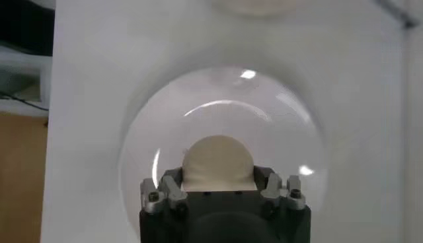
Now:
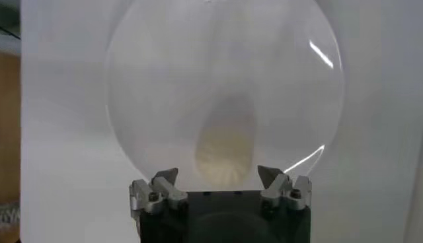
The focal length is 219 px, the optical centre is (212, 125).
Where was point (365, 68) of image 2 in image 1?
[342, 139]
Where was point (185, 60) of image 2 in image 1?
[187, 146]
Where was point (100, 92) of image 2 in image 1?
[114, 178]
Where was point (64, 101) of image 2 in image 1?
[82, 188]
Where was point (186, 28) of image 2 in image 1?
[187, 120]
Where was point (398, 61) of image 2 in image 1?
[369, 132]
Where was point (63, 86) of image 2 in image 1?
[82, 174]
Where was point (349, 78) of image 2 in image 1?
[330, 149]
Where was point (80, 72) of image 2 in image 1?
[97, 162]
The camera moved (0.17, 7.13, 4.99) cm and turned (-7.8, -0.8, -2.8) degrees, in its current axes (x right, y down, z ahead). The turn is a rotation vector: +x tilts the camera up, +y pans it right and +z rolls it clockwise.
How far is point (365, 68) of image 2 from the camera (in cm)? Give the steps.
Same point in image 1: (342, 139)
Lens distortion: small
Without the rotation = (342, 139) rotated by (7.8, 0.8, 2.8) degrees = (346, 116)
Shift in y = 116 - 68 = 48 px
Pixels from centre = 116 - 125 = -9 px
Depth = (focal length * move down - pixels from centre * move ahead) / shift = (219 * 7.13 - (-9) * 4.99) / 48 = (1561.47 - (-44.91)) / 48 = 1606.38 / 48 = 33.5 cm
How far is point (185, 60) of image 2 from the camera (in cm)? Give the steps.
Same point in image 1: (187, 146)
Lens distortion: small
Without the rotation = (187, 146) rotated by (7.8, 0.8, 2.8) degrees = (190, 115)
Shift in y = 115 - 60 = 55 px
Pixels from centre = 115 - 125 = -10 px
Depth = (focal length * move down - pixels from centre * move ahead) / shift = (219 * 7.13 - (-10) * 4.99) / 55 = (1561.47 - (-49.9)) / 55 = 1611.37 / 55 = 29.3 cm
